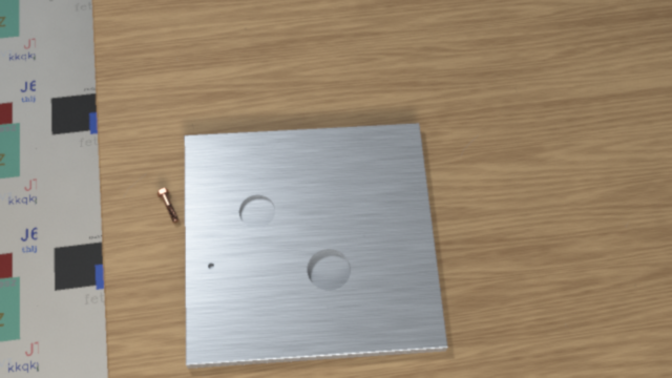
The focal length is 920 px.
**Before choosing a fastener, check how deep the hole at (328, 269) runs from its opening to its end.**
0.8 centimetres.

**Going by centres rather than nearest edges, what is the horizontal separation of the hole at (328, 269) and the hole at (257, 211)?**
8.2 centimetres.

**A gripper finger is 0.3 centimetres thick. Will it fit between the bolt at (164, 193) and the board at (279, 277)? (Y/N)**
Y.

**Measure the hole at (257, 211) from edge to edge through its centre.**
3.1 centimetres.

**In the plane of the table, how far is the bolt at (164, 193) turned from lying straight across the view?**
64 deg.

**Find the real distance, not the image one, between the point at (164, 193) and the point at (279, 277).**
13.0 centimetres.

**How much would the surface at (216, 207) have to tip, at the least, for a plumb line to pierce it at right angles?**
0 deg.

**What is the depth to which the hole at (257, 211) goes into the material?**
0.5 centimetres.

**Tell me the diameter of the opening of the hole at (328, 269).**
3.7 centimetres.

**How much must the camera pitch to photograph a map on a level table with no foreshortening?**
25 deg.

